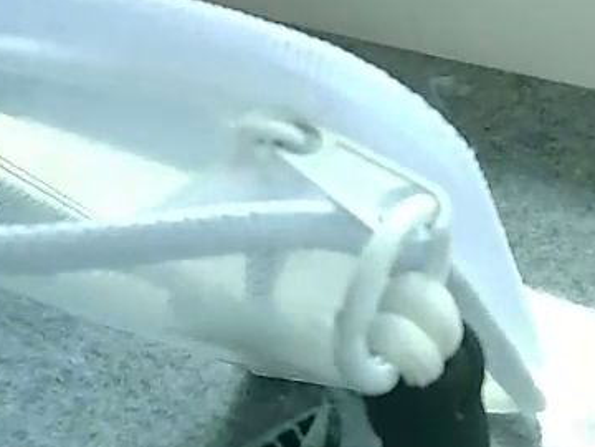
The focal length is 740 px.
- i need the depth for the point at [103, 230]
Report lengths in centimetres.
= 10.3
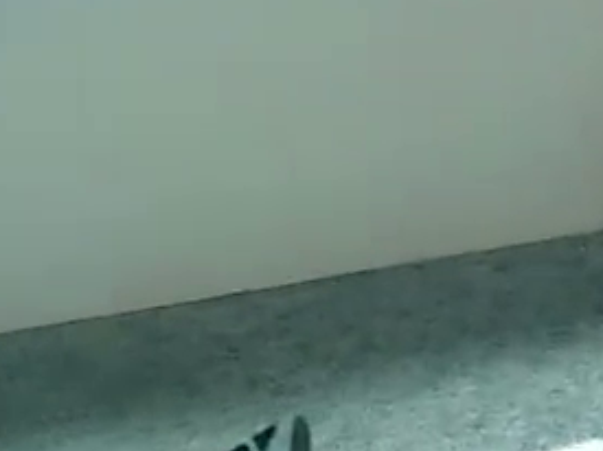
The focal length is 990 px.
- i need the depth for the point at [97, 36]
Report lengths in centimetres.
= 45.3
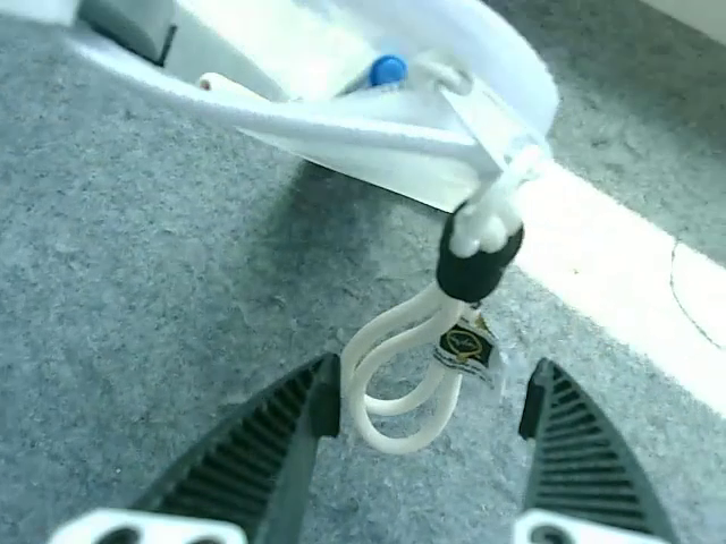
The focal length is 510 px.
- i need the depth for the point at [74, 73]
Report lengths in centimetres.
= 32.8
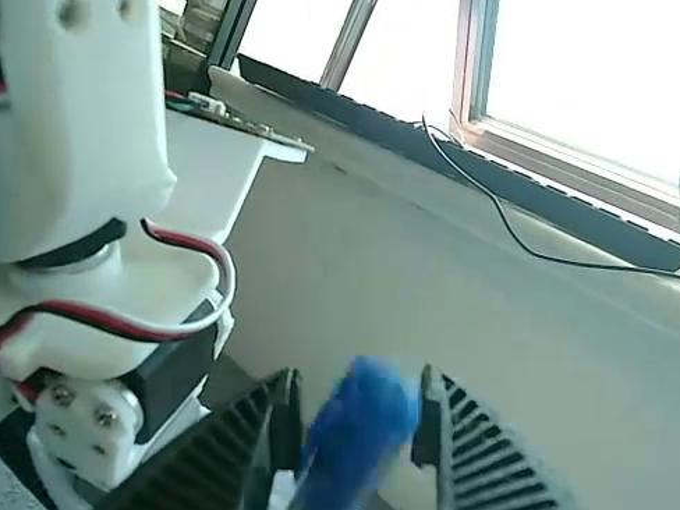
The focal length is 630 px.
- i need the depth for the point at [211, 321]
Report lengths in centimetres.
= 14.8
